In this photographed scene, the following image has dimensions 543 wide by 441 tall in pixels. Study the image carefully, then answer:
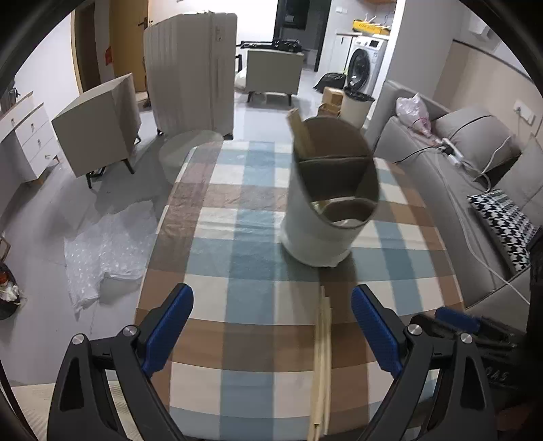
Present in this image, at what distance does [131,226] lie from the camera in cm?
68.1

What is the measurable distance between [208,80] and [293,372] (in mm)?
981

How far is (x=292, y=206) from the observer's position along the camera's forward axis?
24.1cm

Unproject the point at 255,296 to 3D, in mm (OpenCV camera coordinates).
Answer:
(-21, 86, 266)

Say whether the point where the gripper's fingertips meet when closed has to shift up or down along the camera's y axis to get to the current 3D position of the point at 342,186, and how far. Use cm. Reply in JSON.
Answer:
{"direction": "up", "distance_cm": 9.4}

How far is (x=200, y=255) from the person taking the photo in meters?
0.293

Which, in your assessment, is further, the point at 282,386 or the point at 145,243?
the point at 145,243

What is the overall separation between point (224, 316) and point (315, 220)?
0.534 feet

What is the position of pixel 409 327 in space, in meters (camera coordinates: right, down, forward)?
(0.059, 0.041, 0.068)

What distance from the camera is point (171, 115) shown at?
82.0cm

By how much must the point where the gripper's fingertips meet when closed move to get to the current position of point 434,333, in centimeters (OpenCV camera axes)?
(11.8, 3.9, -2.8)

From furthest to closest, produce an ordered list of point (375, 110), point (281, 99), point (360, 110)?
1. point (281, 99)
2. point (360, 110)
3. point (375, 110)

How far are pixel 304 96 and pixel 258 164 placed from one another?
1810 mm

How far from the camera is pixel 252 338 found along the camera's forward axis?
0.233m

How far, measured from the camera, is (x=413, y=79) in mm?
1013

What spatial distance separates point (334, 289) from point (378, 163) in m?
0.404

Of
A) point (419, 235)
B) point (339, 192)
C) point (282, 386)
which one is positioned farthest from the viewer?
point (419, 235)

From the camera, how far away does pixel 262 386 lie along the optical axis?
198 mm

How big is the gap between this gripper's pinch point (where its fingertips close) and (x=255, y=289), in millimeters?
149

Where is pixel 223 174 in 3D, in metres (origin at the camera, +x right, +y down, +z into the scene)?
(-0.095, -0.114, 0.398)

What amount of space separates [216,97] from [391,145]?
876 millimetres

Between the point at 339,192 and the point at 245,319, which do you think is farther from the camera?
the point at 339,192

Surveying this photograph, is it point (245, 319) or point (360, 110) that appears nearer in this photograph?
point (245, 319)

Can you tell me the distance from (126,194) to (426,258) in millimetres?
1099

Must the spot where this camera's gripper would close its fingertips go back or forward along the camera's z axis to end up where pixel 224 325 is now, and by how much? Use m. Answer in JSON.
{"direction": "forward", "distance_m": 0.108}

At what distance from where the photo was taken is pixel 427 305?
272 millimetres

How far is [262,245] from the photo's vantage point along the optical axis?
1.029 feet
